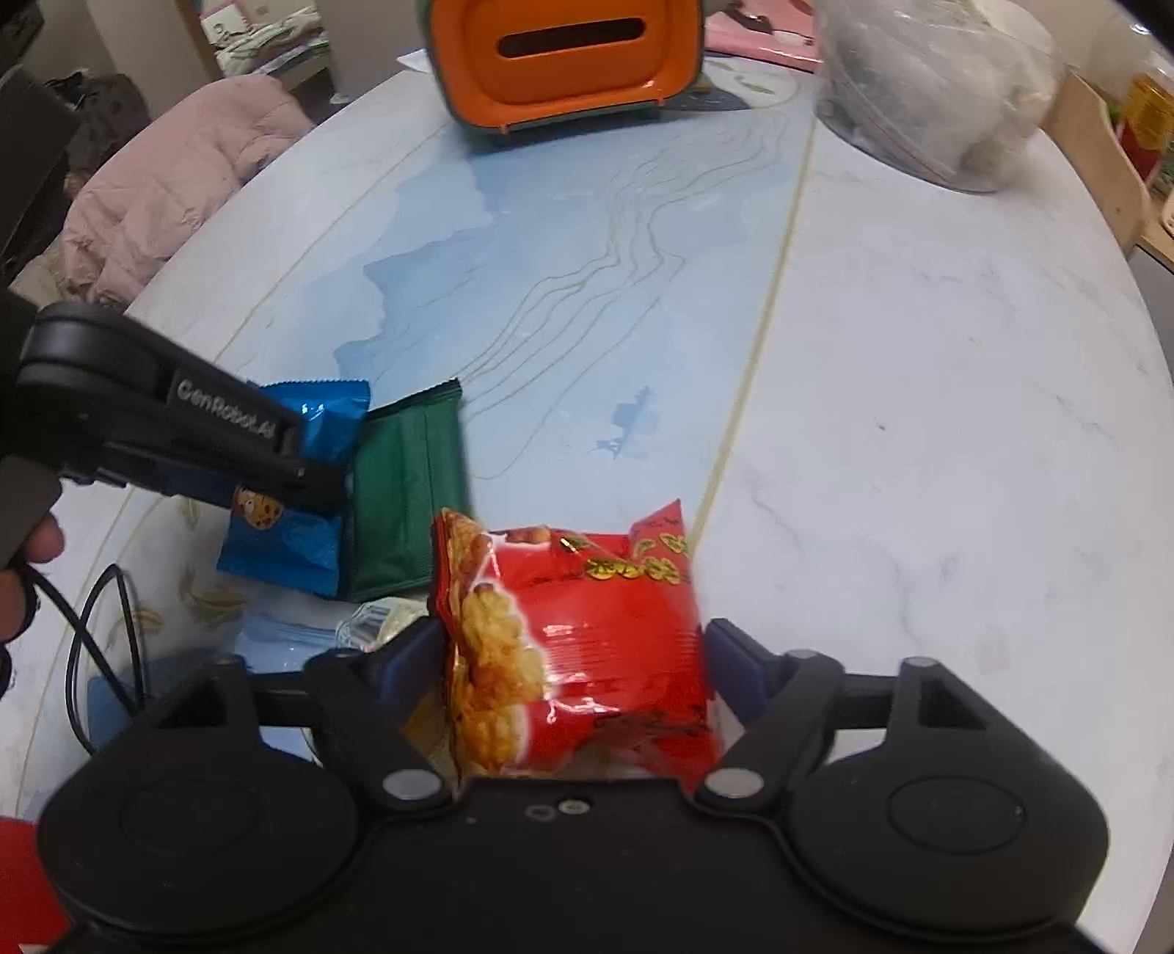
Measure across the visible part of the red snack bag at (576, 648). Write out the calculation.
Physical size ≈ 5.8 cm
Edge pixels: (449, 653), (701, 644)
Apparent size = √((701 − 449)² + (653 − 644)²) = 252 px
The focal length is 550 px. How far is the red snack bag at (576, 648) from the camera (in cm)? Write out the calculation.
Distance = focal length × physical size / apparent size = 550 × 5.8 / 252 = 12.7 cm
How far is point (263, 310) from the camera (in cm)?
28.3
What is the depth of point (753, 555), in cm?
19.1
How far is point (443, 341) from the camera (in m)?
0.251
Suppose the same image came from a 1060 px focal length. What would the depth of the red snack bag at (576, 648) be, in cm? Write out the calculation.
Distance = focal length × physical size / apparent size = 1060 × 5.8 / 252 = 24.4 cm
